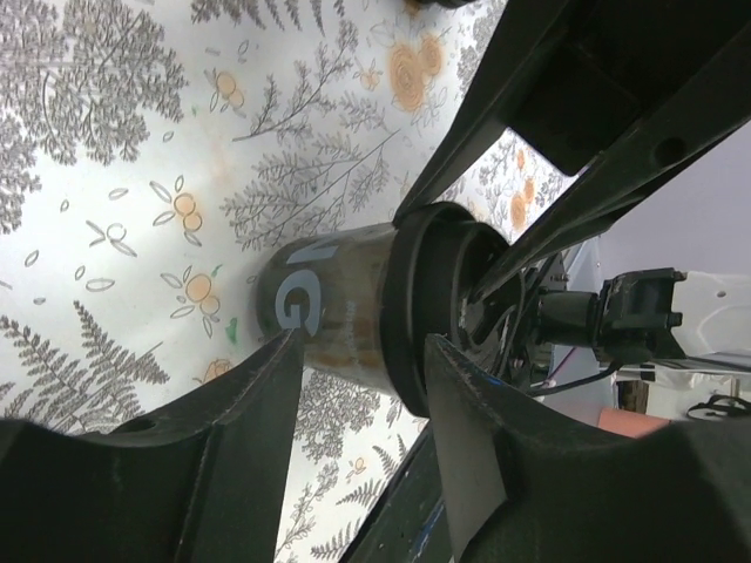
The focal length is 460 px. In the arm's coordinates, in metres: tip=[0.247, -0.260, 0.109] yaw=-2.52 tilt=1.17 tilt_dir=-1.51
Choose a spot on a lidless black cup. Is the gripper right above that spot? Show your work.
Lidless black cup: at (369, 290)
Where the gripper would land: (201, 326)
Offset right in the picture: about 0.017 m
Offset up in the picture: about 0.016 m
Picture right, in the arm's axes = (cos(yaw), sin(yaw)) = (cos(-2.52), sin(-2.52)) = (-0.813, -0.582)
Picture up, in the arm's axes = (-sin(yaw), cos(yaw)) = (0.582, -0.813)
Move = offset right * picture right + offset up * picture up = 0.017 * (-0.813, -0.582) + 0.016 * (0.582, -0.813) = (-0.005, -0.023) m
Target = tip + move = (0.247, -0.260) + (-0.005, -0.023) = (0.242, -0.283) m
Length of the move = sqrt((-0.005)^2 + (-0.023)^2) = 0.024 m
Lined up (within 0.02 m)? 0.024 >= 0.02, so no
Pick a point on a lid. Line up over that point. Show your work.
Lid: at (444, 251)
Where the gripper would land: (201, 326)
Offset right in the picture: about 0.029 m
Offset up in the picture: about 0.030 m
Picture right, in the arm's axes = (cos(yaw), sin(yaw)) = (cos(-2.52), sin(-2.52)) = (-0.813, -0.582)
Picture up, in the arm's axes = (-sin(yaw), cos(yaw)) = (0.582, -0.813)
Move = offset right * picture right + offset up * picture up = 0.029 * (-0.813, -0.582) + 0.030 * (0.582, -0.813) = (-0.006, -0.041) m
Target = tip + move = (0.247, -0.260) + (-0.006, -0.041) = (0.241, -0.301) m
Length of the move = sqrt((-0.006)^2 + (-0.041)^2) = 0.041 m
Lined up to begin with (within 0.02 m)? 0.041 >= 0.02, so no
